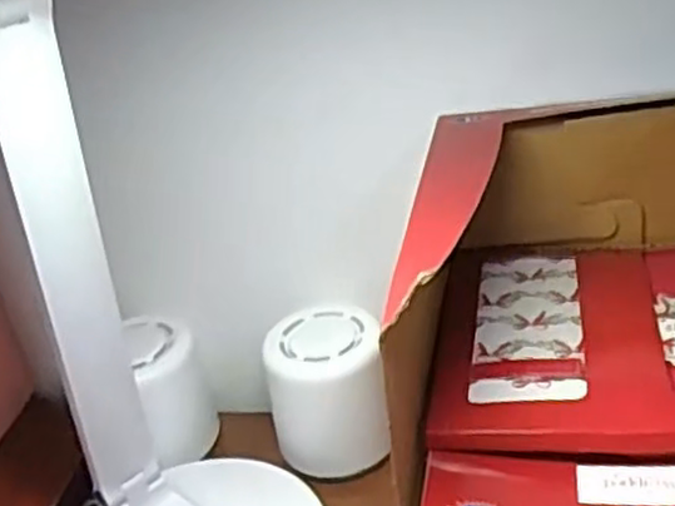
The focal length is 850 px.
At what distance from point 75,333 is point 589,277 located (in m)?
0.293

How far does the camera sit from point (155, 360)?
1.933 feet

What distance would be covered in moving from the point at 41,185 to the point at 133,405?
16.0 centimetres

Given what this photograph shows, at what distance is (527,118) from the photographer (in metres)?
0.498

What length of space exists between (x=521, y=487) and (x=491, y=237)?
0.182 m

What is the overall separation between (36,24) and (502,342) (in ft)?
0.926

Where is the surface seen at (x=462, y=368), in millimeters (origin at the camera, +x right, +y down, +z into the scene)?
(66, 61, 449)

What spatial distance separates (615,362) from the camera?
0.425 meters

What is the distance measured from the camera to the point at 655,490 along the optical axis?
0.381 metres

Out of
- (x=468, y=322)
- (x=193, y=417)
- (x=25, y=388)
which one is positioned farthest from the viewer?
(x=25, y=388)

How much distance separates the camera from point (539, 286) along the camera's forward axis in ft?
1.663

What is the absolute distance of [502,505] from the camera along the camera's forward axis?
1.264 ft

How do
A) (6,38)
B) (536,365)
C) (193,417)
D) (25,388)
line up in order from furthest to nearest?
(25,388) > (193,417) > (536,365) > (6,38)

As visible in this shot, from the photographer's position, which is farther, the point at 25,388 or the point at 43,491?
the point at 25,388

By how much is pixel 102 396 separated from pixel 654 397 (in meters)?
0.298

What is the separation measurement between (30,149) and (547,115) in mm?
288

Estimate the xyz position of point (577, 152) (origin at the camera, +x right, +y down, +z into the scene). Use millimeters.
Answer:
(148, -62, 515)

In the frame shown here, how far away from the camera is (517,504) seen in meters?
0.385

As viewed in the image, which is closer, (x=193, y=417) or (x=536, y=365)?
(x=536, y=365)

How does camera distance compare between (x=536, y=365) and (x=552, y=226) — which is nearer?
(x=536, y=365)

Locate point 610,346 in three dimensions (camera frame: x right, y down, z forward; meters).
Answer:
(0.141, 0.048, 0.438)

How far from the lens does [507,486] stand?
1.296ft

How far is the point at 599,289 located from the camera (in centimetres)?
48.9
